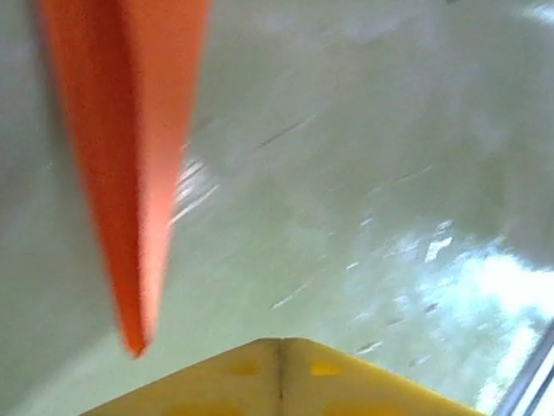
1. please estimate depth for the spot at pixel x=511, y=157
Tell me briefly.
Close to 0.199 m.
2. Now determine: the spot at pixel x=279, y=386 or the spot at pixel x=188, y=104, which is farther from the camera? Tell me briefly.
Farther: the spot at pixel x=188, y=104
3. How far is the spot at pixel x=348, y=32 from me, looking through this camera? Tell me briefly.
I'd estimate 0.131 m.
